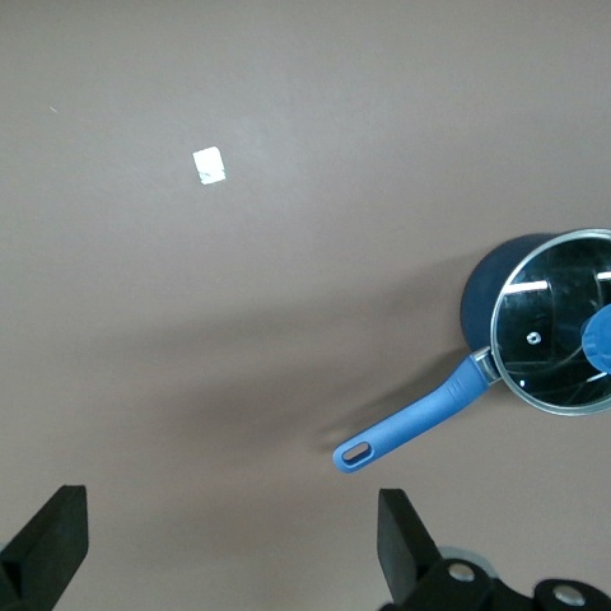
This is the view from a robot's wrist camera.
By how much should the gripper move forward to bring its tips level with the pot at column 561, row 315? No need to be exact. 28 cm
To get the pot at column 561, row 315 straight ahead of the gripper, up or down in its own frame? up
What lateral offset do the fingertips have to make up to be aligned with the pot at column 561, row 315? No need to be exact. right 28 cm
